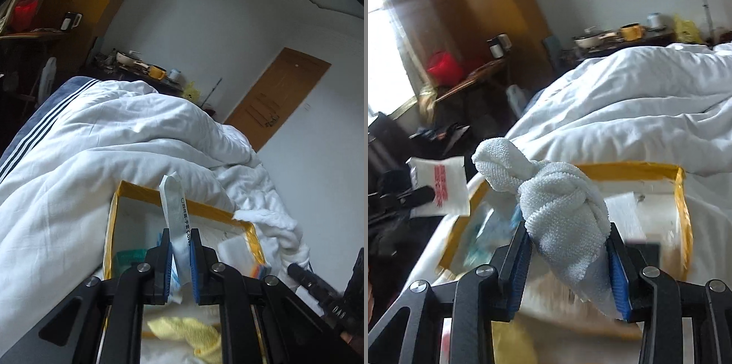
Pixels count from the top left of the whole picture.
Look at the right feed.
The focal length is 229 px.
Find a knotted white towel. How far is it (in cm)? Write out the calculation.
Location: (557, 194)
Opposite edges: (534, 243), (601, 194)
Size in pixels = sqrt((601 - 534)^2 + (243 - 194)^2) = 83 px
Real size ≈ 3.9 cm
Distance = focal length * real size / size in pixels = 229 * 3.9 / 83 = 10.8 cm
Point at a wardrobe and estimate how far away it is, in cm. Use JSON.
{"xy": [494, 6], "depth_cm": 169.7}
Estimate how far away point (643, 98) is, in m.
0.542
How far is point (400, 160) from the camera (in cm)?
132.0
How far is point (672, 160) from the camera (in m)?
0.338
